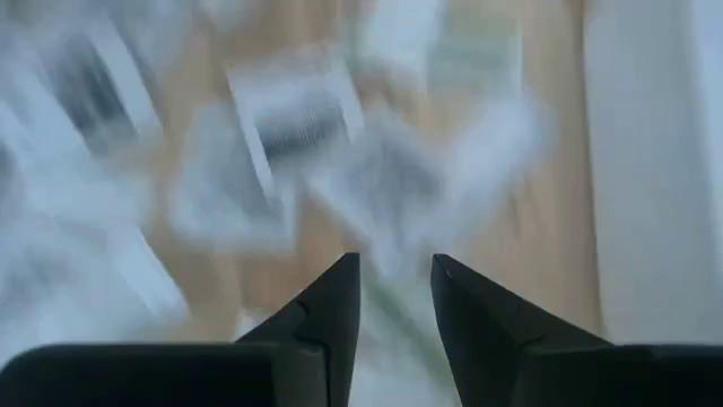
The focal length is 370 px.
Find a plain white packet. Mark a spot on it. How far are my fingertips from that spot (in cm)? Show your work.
Where the fingertips would meet: pixel (406, 266), depth ≈ 10.9 cm
Plain white packet: pixel (227, 215), depth ≈ 15.0 cm
Forward = object depth - fingertip depth = 15.0 - 10.9 = 4.1 cm
Right of the fingertips ≈ -6.8 cm
Down from the fingertips ≈ -1.3 cm
Distance = √(forward² + right² + down²) = √(4.1² + (-6.8)² + (-1.3)²) = 8.0 cm
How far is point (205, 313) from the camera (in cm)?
14.4
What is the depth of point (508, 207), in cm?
15.8
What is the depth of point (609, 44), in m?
0.155
